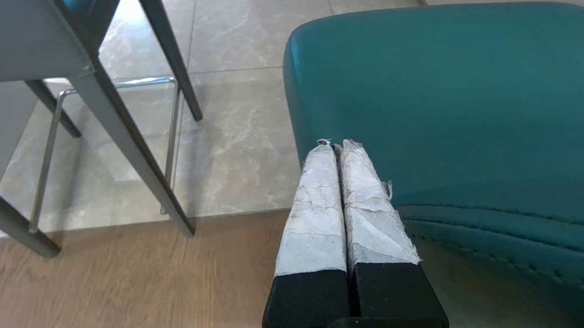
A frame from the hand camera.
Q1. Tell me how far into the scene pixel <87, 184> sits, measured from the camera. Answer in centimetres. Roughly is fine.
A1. 103

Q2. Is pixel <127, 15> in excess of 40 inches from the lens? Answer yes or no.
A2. Yes

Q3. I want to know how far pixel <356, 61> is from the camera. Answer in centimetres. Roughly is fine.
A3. 37

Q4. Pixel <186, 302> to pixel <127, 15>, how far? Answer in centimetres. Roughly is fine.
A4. 130

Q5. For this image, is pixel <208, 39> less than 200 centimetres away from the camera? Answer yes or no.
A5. Yes

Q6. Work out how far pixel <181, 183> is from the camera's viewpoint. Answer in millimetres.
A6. 1028

